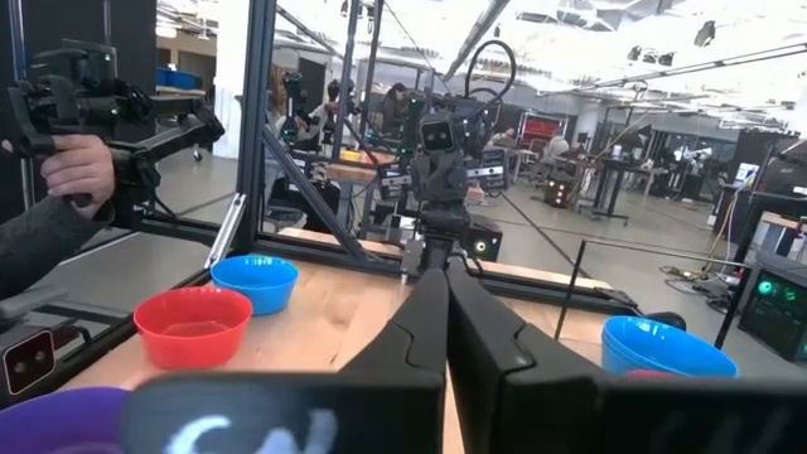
How wide does the hand have to open to take the blue bowl at (254,275)?
99mm

Which sits further from the lens, the red bowl at (192,319) or the blue bowl at (254,275)?
The blue bowl

So how far away from us is the purple mini bowl at (59,423) in this picture?
302mm

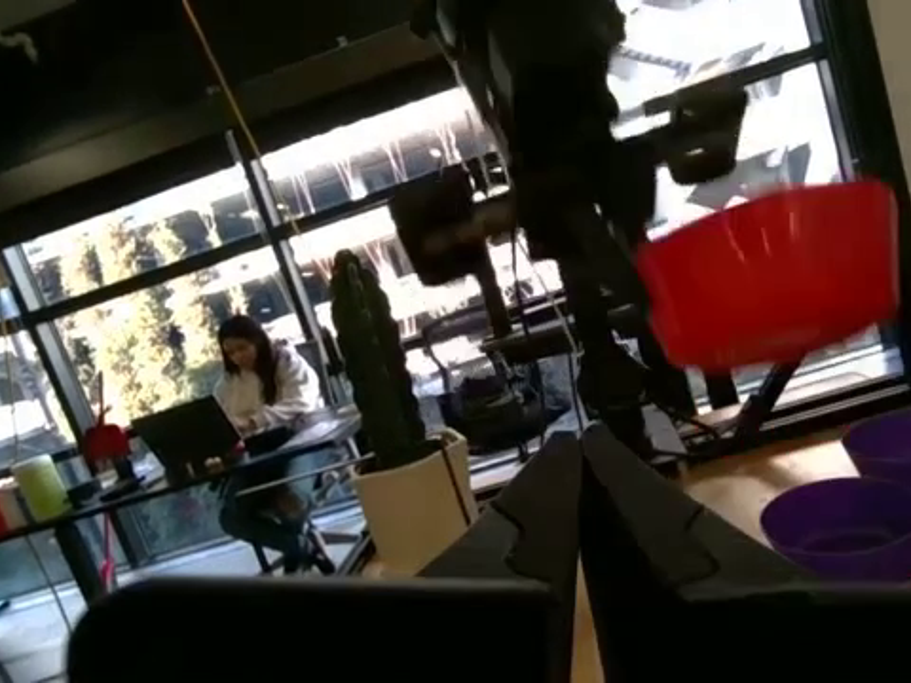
How wide does the hand have to open to take the red bowl at (771,281)?
69mm

Which sits further from the lens, the purple mini bowl at (902,444) or the red bowl at (771,281)?
The purple mini bowl

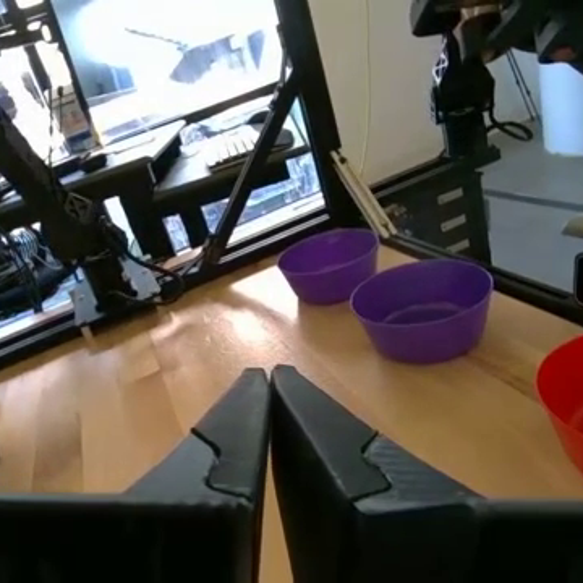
How wide does the hand have to open to take the purple mini bowl at (421,302)?
114mm

